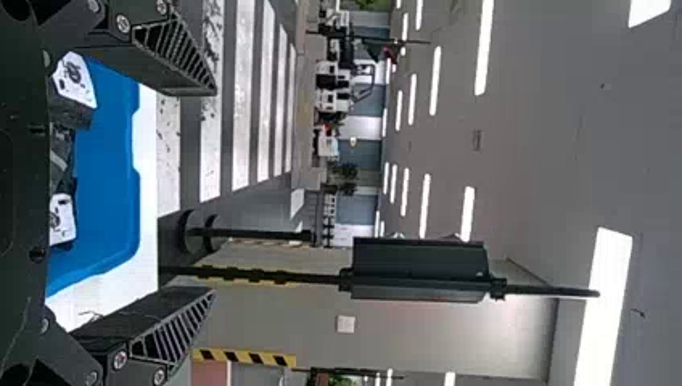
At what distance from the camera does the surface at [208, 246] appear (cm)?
Approximately 287cm.

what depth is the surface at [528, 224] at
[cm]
303cm.

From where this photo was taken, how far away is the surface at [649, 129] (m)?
1.88m from the camera.

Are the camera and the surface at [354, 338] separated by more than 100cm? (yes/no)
yes

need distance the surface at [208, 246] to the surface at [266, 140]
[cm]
My estimate is 203cm.

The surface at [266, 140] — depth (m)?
The surface at [266, 140] sits about 4.56m away.

